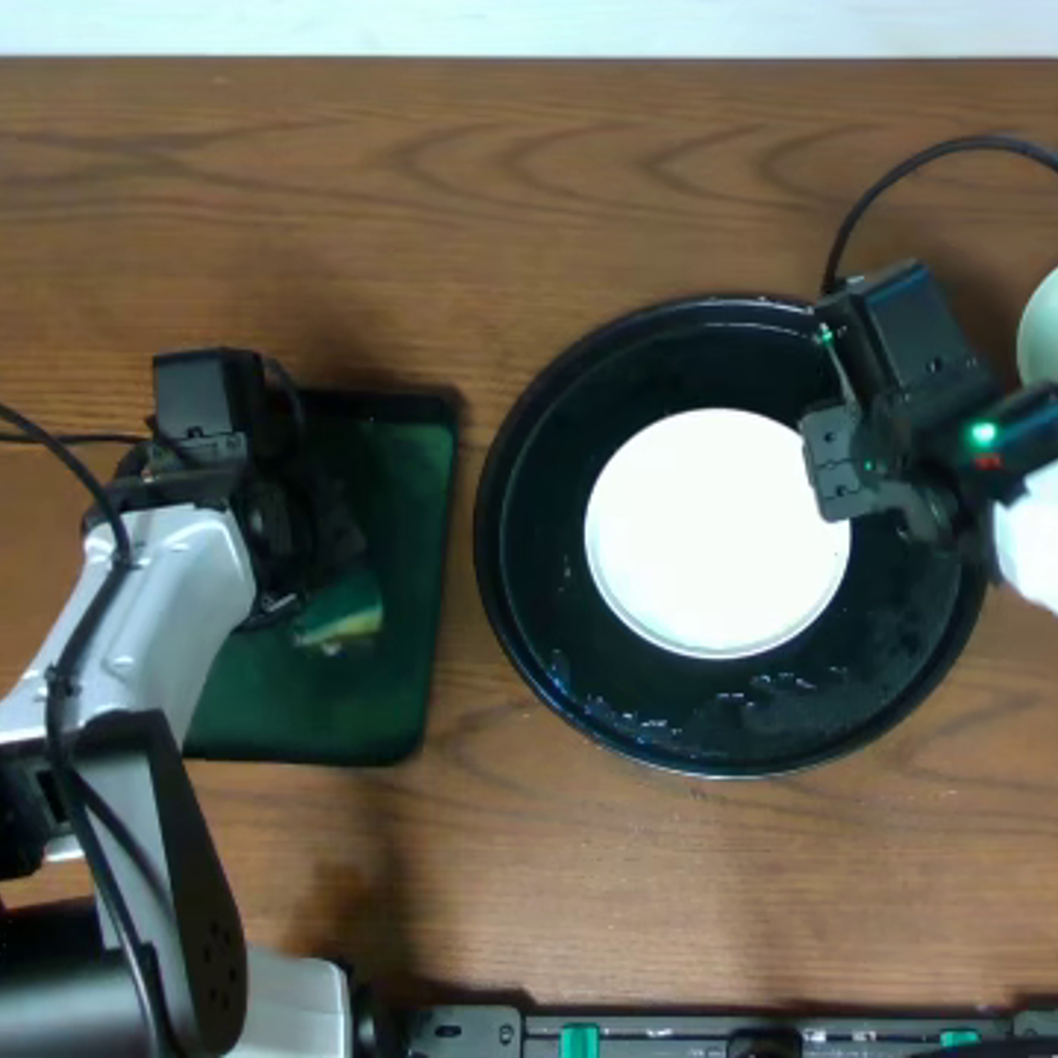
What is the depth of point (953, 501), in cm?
59.5
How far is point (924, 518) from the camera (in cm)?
60.8
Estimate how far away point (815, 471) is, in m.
0.76
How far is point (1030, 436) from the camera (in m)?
0.59
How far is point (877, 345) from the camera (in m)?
0.64
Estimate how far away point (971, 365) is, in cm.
64.3
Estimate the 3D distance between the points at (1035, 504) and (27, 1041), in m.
0.42
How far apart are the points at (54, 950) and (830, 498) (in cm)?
46.3
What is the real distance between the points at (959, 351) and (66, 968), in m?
0.45
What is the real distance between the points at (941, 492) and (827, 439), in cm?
17.4
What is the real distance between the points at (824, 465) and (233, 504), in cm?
32.3
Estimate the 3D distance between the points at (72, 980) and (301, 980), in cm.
22.1
